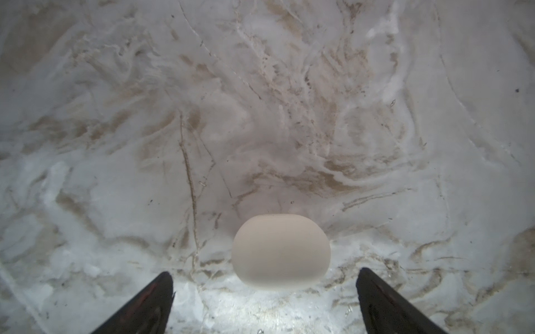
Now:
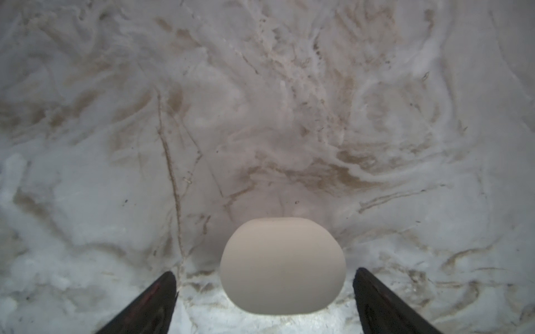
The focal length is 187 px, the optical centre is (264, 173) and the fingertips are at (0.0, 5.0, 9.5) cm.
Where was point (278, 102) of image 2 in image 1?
[277, 122]
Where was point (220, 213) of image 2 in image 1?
[229, 211]
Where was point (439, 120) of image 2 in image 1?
[405, 137]
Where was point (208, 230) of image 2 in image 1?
[219, 225]
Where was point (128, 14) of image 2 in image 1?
[159, 52]
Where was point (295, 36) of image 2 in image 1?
[290, 71]
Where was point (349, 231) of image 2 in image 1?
[334, 226]
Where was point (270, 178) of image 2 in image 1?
[270, 182]
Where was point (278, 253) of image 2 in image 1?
[278, 240]
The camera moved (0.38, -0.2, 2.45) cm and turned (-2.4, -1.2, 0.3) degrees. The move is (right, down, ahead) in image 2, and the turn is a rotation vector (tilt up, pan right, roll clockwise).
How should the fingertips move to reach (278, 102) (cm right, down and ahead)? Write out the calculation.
In image 1: (277, 122)
Lens distortion: small
Corrected for the turn = (277, 122) rotated by (2.4, 1.2, -0.3) degrees = (281, 113)
Shift in y = 113 - 102 = 11 px
Pixels from centre = 113 - 173 = -60 px
Depth = (focal length * move down - pixels from centre * move ahead) / shift = (187 * (-0.2) - (-60) * 2.45) / 11 = (-37.4 - (-147)) / 11 = 109.6 / 11 = 10.0 cm
Right of the camera: about 0.8 cm
Down from the camera: about -3.5 cm
From the fingertips = (right, down, depth) - fingertips = (0.8, -3.5, 10.0) - (0.0, 5.0, 9.5) = (0.8, -8.5, 0.5) cm
Between the fingers? no
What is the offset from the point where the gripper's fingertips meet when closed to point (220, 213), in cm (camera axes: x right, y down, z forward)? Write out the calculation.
In image 1: (229, 211)
Lens distortion: small
Corrected for the turn = (229, 211) rotated by (2.4, 1.2, -0.3) degrees = (233, 203)
Shift in x = 233 - 220 = 13 px
Pixels from centre = 233 - 264 = -31 px
Depth = (focal length * move right - pixels from centre * move ahead) / shift = (187 * 0.38 - (-31) * 2.45) / 13 = (71.06 - (-75.95)) / 13 = 147.01 / 13 = 11.3 cm
Right of the camera: about -2.7 cm
Down from the camera: about 2.2 cm
From the fingertips = (right, down, depth) - fingertips = (-2.7, 2.2, 11.3) - (0.0, 5.0, 9.5) = (-2.7, -2.8, 1.8) cm
Between the fingers? no
